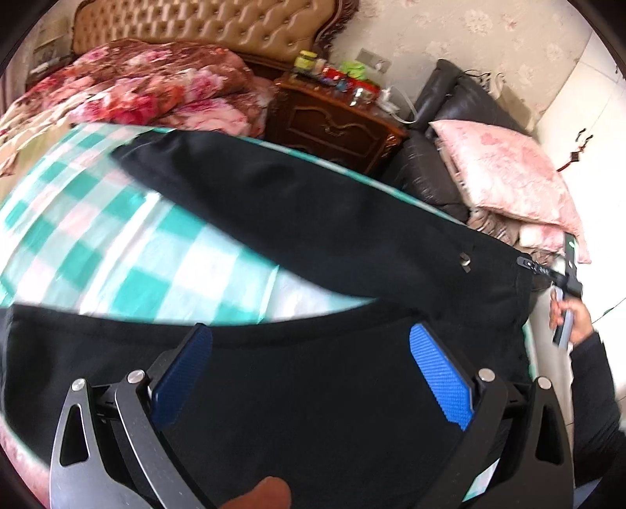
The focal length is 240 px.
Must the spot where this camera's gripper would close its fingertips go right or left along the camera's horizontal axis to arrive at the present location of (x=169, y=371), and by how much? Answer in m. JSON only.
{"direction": "left", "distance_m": 0.053}

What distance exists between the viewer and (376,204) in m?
0.399

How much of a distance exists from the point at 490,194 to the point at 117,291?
85.0cm

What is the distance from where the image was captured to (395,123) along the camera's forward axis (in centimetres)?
91.3

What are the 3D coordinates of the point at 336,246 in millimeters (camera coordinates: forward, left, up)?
(316, -32, 14)

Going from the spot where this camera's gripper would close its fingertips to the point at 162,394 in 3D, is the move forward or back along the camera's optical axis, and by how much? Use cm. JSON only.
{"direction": "back", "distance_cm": 6.9}

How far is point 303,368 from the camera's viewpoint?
0.215m

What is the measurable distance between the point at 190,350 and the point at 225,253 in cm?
19.7

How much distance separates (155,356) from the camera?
0.567 ft

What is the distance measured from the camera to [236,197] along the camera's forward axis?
31.2cm

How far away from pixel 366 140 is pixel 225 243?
873 millimetres

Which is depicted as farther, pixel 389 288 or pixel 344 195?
pixel 344 195

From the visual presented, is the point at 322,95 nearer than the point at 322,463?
No

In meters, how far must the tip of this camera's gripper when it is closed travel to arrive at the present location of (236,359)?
0.115

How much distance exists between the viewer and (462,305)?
30.7cm

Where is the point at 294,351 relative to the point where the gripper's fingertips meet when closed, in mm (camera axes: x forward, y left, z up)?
(92, 17, -56)

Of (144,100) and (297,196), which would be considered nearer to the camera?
(297,196)

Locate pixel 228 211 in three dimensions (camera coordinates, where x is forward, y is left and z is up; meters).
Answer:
(0.294, 0.109, 0.060)

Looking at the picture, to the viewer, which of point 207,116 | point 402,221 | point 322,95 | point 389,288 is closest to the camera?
point 389,288

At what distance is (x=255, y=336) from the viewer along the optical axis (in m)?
0.220

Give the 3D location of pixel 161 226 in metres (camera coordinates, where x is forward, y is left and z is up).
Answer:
(0.264, 0.193, 0.041)

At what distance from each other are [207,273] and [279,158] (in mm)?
243

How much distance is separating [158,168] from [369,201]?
0.350 m

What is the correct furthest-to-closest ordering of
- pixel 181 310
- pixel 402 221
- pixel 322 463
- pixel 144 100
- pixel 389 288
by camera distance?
pixel 144 100 → pixel 402 221 → pixel 389 288 → pixel 181 310 → pixel 322 463

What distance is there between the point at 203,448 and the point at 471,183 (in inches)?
32.72

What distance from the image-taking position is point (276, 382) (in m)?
0.199

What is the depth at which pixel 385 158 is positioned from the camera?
98.9cm
